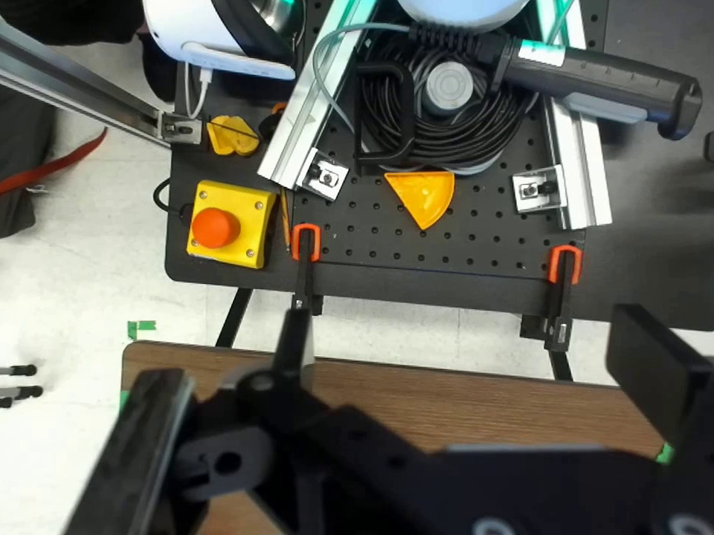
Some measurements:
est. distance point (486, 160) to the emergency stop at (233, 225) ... 27.1cm.
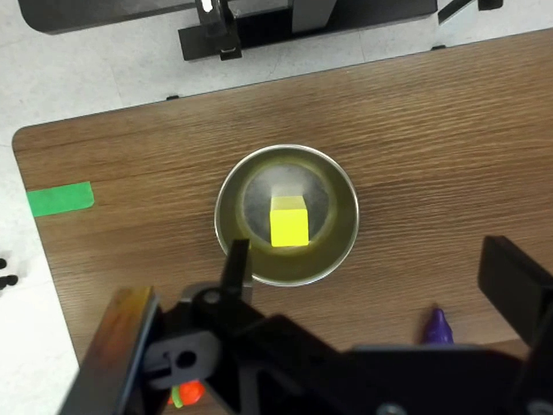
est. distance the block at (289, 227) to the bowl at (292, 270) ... 6.5cm.
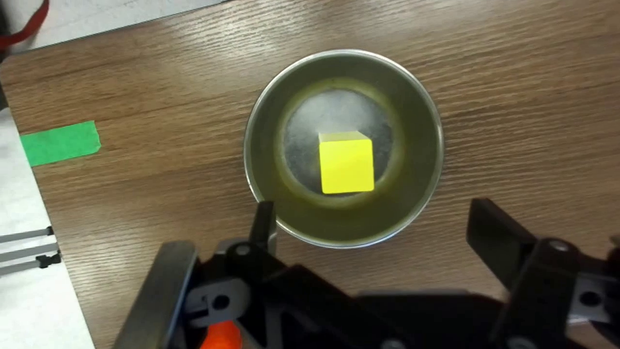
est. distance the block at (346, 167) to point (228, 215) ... 13.0cm.
